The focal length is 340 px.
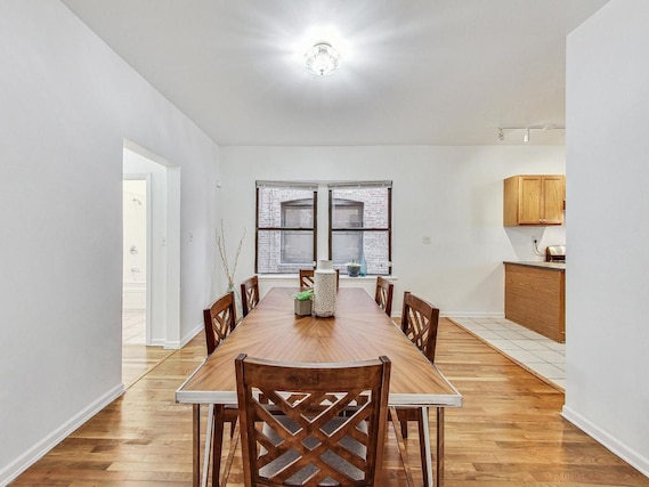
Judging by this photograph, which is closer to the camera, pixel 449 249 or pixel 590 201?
pixel 590 201

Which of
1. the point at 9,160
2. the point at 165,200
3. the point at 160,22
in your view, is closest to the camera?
the point at 9,160

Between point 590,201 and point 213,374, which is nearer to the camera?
point 213,374

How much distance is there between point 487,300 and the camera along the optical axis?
5.17 m

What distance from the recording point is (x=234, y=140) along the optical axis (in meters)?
4.74

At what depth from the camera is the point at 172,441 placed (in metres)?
1.99

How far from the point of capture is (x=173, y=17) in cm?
202

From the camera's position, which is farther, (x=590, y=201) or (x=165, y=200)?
(x=165, y=200)

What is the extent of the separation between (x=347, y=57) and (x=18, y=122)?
6.70ft

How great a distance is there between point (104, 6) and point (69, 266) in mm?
1533

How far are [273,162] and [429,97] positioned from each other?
8.15 ft

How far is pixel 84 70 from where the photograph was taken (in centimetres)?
212

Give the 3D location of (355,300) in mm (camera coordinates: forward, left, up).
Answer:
(2552, -224, -424)

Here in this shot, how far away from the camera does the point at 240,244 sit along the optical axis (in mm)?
5036

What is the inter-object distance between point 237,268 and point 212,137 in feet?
6.18

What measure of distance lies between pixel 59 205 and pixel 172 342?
7.07ft

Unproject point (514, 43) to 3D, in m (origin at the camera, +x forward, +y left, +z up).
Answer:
(2.40, -1.30, 1.37)

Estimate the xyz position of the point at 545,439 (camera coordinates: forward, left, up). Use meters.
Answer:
(2.12, -1.33, -1.19)

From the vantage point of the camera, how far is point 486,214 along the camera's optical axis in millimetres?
5142

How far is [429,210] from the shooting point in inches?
203

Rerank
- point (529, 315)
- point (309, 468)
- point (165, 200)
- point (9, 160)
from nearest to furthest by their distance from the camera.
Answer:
point (309, 468), point (9, 160), point (165, 200), point (529, 315)

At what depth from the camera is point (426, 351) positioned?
1624 mm

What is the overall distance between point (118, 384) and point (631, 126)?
12.1 ft
